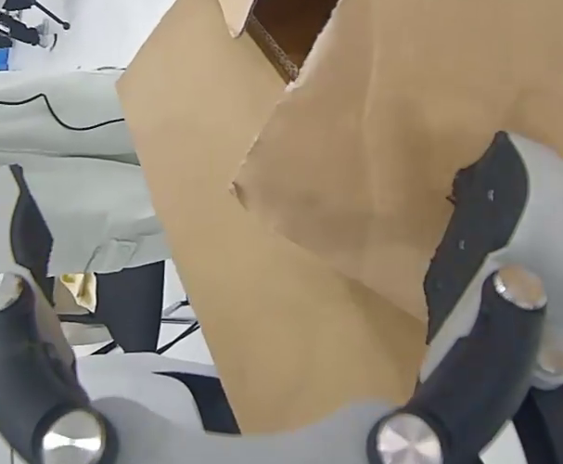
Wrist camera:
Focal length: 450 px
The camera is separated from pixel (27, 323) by 3.0 in.
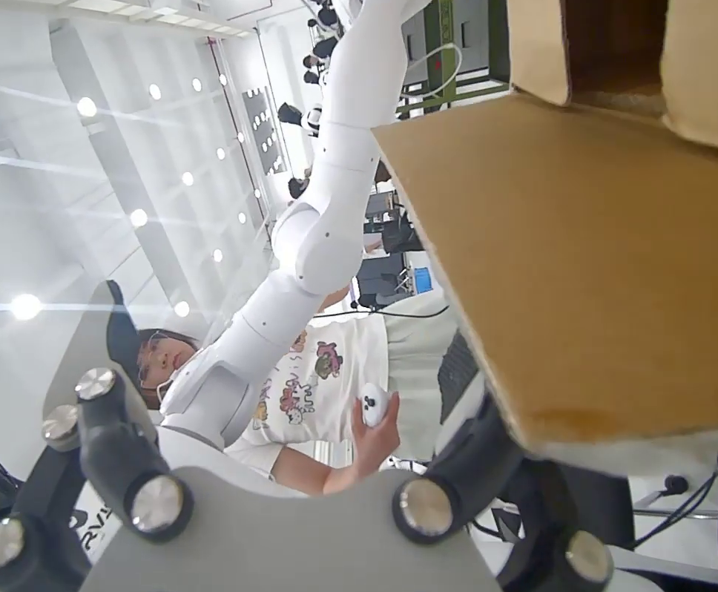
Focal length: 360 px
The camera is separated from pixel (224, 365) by 19.4 in.
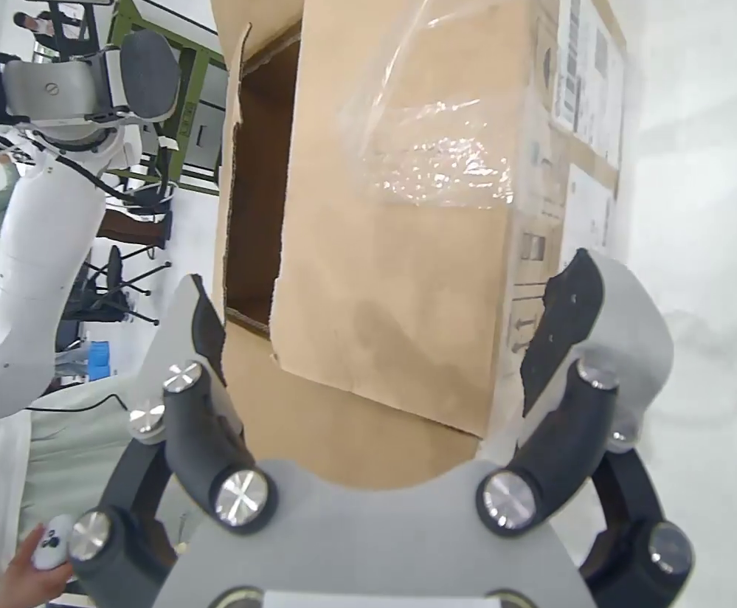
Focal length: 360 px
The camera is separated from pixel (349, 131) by 7.0 in.
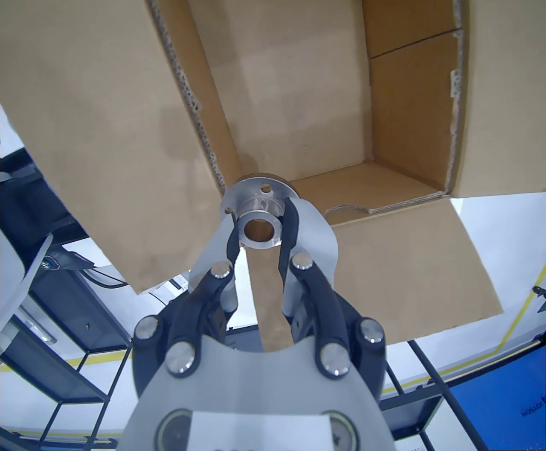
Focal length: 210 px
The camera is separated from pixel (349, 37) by 10.3 in.
